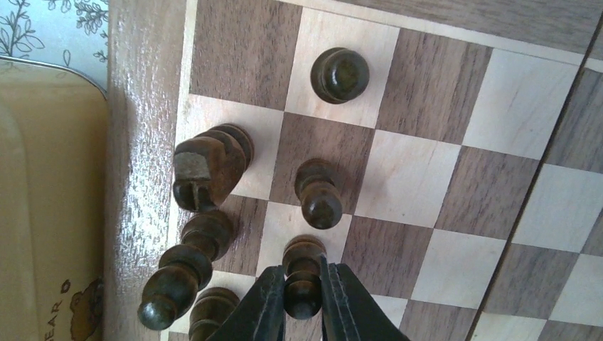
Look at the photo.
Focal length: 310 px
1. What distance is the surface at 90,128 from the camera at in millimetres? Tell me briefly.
Looks like 102 mm.
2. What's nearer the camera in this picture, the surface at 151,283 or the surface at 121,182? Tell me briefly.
Should be the surface at 151,283.
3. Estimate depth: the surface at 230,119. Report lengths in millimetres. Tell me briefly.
That's 97 mm.
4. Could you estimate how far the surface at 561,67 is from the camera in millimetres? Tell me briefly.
Maybe 94 mm.
